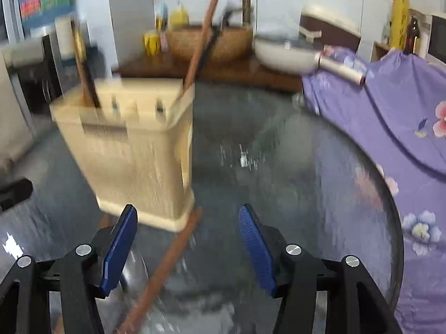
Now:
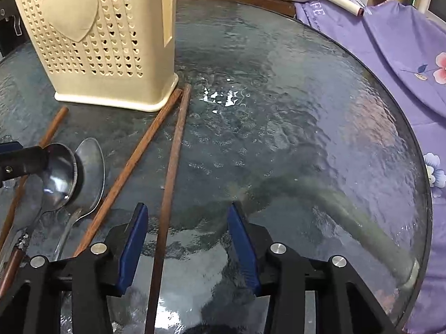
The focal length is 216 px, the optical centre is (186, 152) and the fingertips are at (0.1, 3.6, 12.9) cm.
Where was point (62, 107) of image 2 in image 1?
[103, 216]
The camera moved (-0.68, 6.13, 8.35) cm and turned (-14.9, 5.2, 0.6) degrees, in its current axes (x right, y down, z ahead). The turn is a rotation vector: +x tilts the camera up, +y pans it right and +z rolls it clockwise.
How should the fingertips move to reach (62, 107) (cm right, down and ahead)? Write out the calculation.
In image 1: (103, 216)
Lens distortion: too large to triangulate
Depth by eye ≈ 19.3 cm
Right of the camera ≈ -12.9 cm
Down from the camera ≈ -4.6 cm
Offset = (right, down, depth) − fingertips = (-12.9, -4.6, 19.3) − (0.1, 3.6, 12.9) = (-13.0, -8.2, 6.4) cm
Would closing now pinch that exact spot? no
